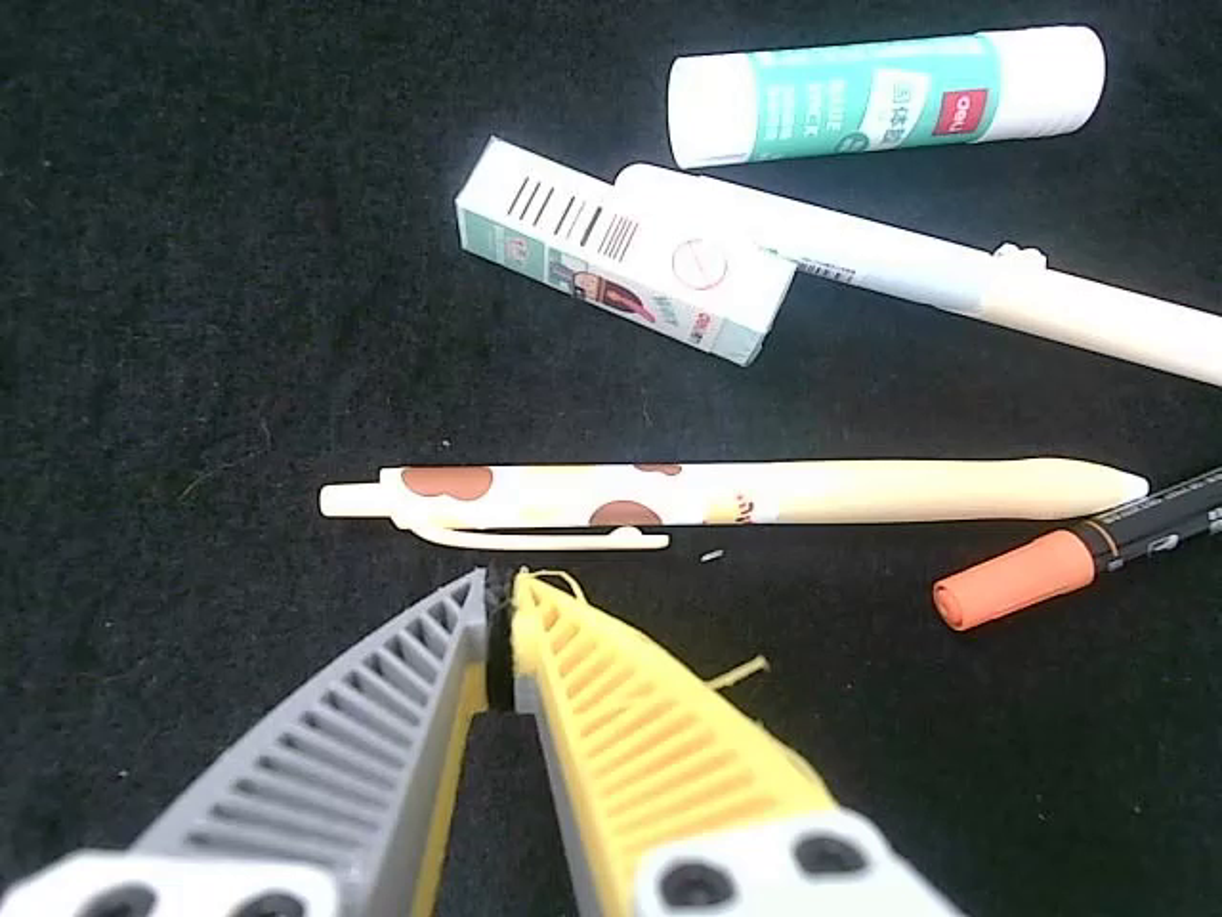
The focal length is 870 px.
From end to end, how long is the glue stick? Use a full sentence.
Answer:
The true length of the glue stick, not its pixel size, is 88 mm.
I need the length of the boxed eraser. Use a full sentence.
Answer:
End to end, the boxed eraser spans about 62 mm.
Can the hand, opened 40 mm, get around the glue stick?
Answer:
Yes.
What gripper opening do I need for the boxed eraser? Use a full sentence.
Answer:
The true width of the boxed eraser is 21 mm.
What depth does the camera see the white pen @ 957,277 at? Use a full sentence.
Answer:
In camera coordinates, the white pen @ 957,277 has a depth of 166 mm.
